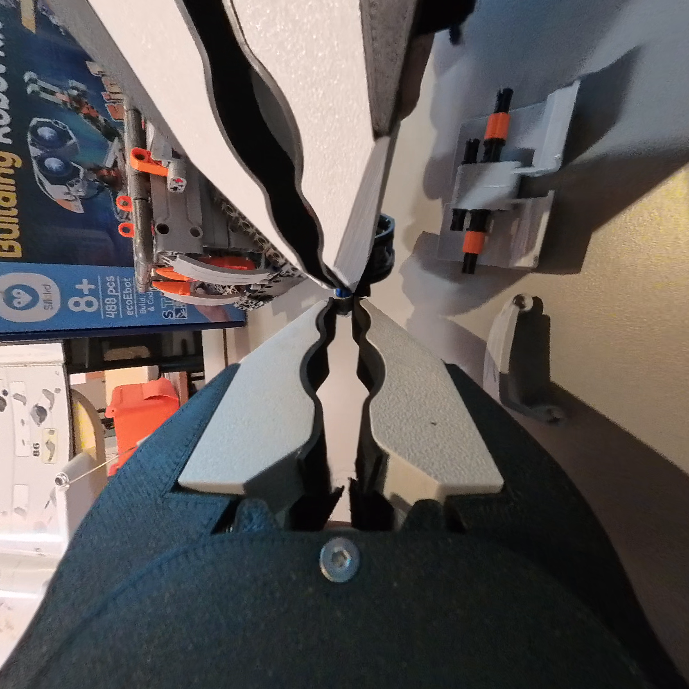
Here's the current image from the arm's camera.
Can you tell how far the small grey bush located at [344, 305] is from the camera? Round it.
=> 13 centimetres
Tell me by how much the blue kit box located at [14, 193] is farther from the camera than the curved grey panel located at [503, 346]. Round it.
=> 16 centimetres
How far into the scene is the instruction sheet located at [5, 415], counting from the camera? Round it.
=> 31 centimetres
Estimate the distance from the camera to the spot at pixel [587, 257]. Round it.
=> 10 centimetres
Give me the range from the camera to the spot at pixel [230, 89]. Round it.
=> 8 centimetres
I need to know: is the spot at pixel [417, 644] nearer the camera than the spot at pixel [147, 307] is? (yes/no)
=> Yes
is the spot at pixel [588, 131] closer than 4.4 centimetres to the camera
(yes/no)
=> No
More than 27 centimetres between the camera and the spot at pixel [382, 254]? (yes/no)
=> No
